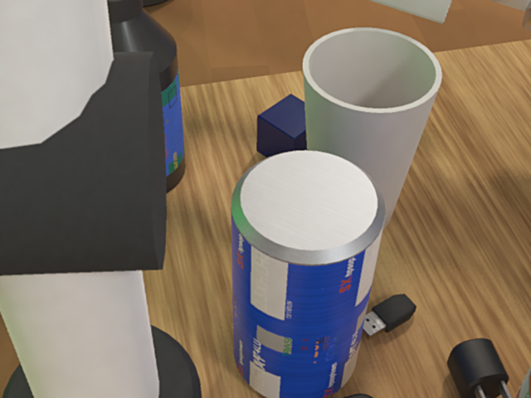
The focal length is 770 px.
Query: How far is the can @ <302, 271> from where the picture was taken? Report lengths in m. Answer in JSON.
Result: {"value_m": 0.313}
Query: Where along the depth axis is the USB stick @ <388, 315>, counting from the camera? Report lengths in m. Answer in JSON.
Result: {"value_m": 0.425}
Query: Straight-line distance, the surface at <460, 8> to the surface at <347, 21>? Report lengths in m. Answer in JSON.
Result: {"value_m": 0.099}
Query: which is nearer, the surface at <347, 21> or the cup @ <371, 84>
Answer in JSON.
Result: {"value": "cup @ <371, 84>"}
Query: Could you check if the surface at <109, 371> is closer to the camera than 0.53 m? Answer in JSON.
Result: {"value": true}
